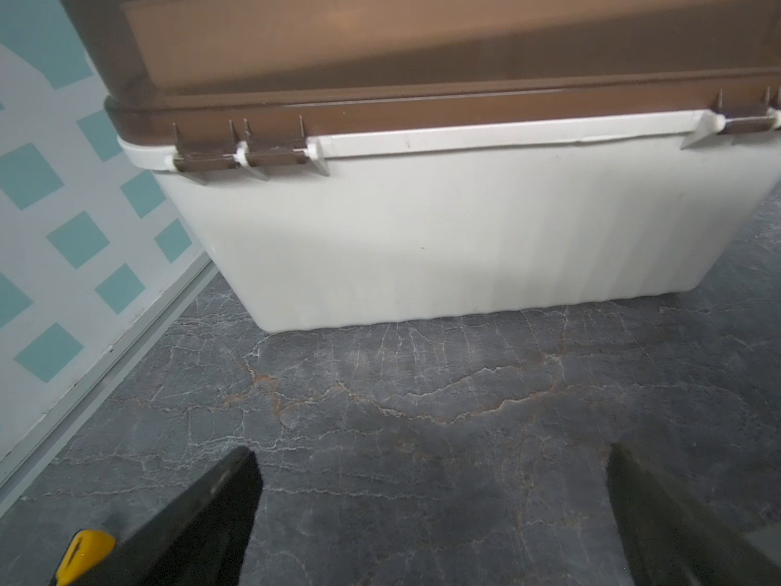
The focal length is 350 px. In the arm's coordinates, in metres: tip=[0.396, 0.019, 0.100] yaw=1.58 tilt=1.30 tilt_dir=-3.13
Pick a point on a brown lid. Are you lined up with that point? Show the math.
Brown lid: at (480, 41)
Going straight down, the gripper lands at: (438, 550)
Offset right in the picture ≈ 0.020 m
Offset up in the picture ≈ 0.105 m
Picture right, in the arm's axes = (cos(yaw), sin(yaw)) = (cos(1.58), sin(1.58)) = (-0.009, 1.000)
Picture up, in the arm's axes = (-sin(yaw), cos(yaw)) = (-1.000, -0.009)
Move = offset right × picture right + offset up × picture up = 0.020 × (-0.009, 1.000) + 0.105 × (-1.000, -0.009) = (-0.105, 0.019) m
Target = tip + move = (0.396, 0.019) + (-0.105, 0.019) = (0.291, 0.038) m
Distance to move = √((-0.105)² + 0.019²) = 0.107 m
Lined up (within 0.02 m)? 0.107 ≥ 0.02, so no
